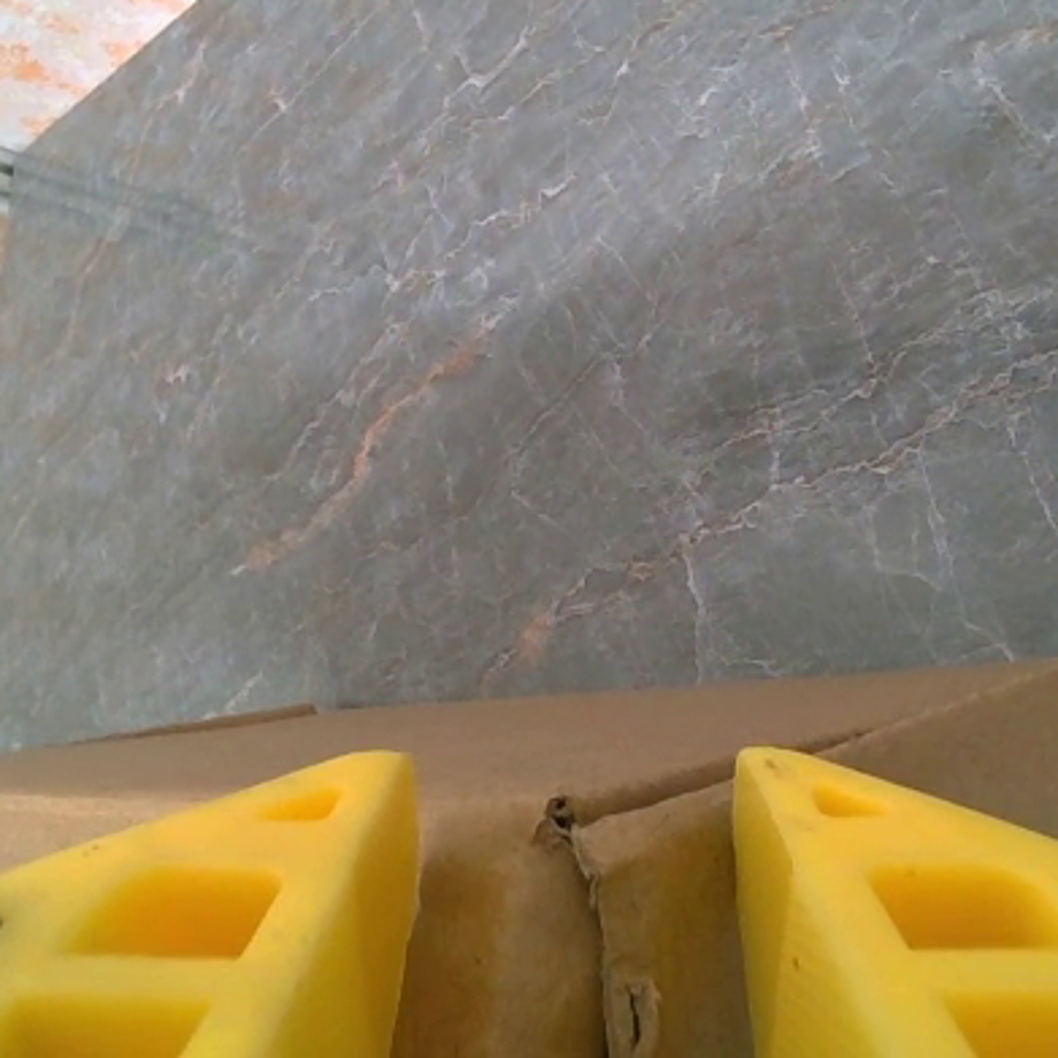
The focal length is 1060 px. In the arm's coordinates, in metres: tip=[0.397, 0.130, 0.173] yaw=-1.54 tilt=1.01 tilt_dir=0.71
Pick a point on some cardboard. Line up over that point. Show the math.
Cardboard: pixel (997, 734)
Where the gripper would land: (578, 797)
Gap right in the image ≈ 0.006 m
Gap up in the image ≈ 0.004 m
Image right, in the arm's axes = (cos(yaw), sin(yaw)) = (cos(-1.54), sin(-1.54)) = (0.031, -1.000)
Image up, in the arm's axes = (-sin(yaw), cos(yaw)) = (1.000, 0.031)
Move = gap right · image right + gap up · image up = 0.006 · (0.031, -1.000) + 0.004 · (1.000, 0.031) = (0.004, -0.006) m
Goal = tip + move = (0.397, 0.130) + (0.004, -0.006) = (0.401, 0.124) m
Length of the move = √(0.004² + (-0.006)²) = 0.007 m
Lined up before the move (within 0.02 m)? 0.007 < 0.02, so yes
